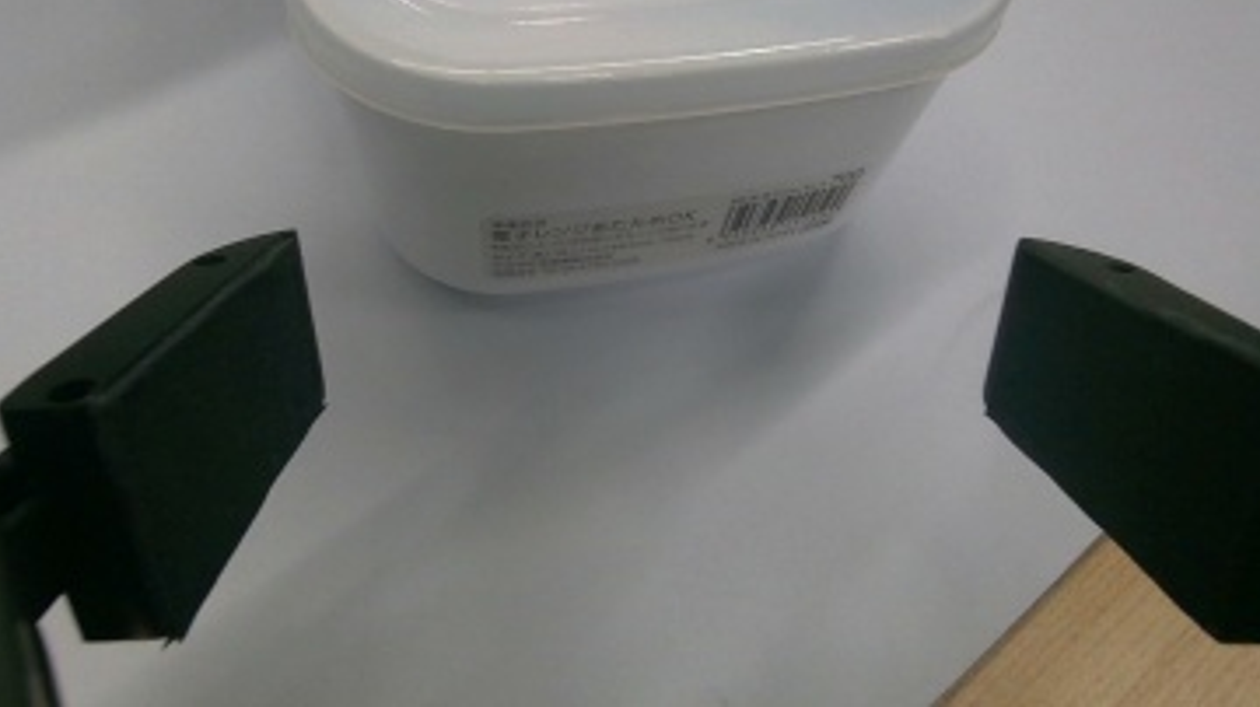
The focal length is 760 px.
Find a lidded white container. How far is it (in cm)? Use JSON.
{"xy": [649, 61], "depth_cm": 10.1}
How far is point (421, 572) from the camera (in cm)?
12.5
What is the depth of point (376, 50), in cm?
9.8
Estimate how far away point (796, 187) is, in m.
0.135
